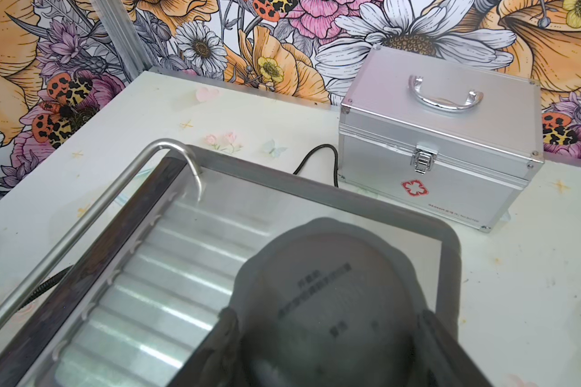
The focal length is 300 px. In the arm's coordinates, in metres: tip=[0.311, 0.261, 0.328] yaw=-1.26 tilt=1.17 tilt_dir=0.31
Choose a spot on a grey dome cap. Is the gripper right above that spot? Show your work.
Grey dome cap: at (324, 290)
Going straight down, the gripper lands at: (329, 324)
Error right in the image ~ -0.001 m
Error up in the image ~ 0.008 m
Image right, in the arm's axes = (cos(yaw), sin(yaw)) = (cos(-1.26), sin(-1.26)) = (0.306, -0.952)
Image up, in the arm's axes = (-sin(yaw), cos(yaw)) = (0.952, 0.306)
Move = error right * image right + error up * image up = -0.001 * (0.306, -0.952) + 0.008 * (0.952, 0.306) = (0.007, 0.003) m
Goal = tip + move = (0.311, 0.261) + (0.007, 0.003) = (0.318, 0.264) m
Length of the move = sqrt(0.007**2 + 0.003**2) = 0.008 m
Lined up (within 0.02 m)? 0.008 < 0.02, so yes
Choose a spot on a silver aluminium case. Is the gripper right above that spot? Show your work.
Silver aluminium case: at (441, 139)
Going straight down, the gripper lands at: (329, 324)
Error right in the image ~ 0.143 m
Error up in the image ~ 0.242 m
Image right, in the arm's axes = (cos(yaw), sin(yaw)) = (cos(-1.26), sin(-1.26)) = (0.306, -0.952)
Image up, in the arm's axes = (-sin(yaw), cos(yaw)) = (0.952, 0.306)
Move = error right * image right + error up * image up = 0.143 * (0.306, -0.952) + 0.242 * (0.952, 0.306) = (0.274, -0.062) m
Goal = tip + move = (0.311, 0.261) + (0.274, -0.062) = (0.585, 0.199) m
Length of the move = sqrt(0.274**2 + (-0.062)**2) = 0.281 m
Lined up (within 0.02 m)? 0.281 >= 0.02, so no
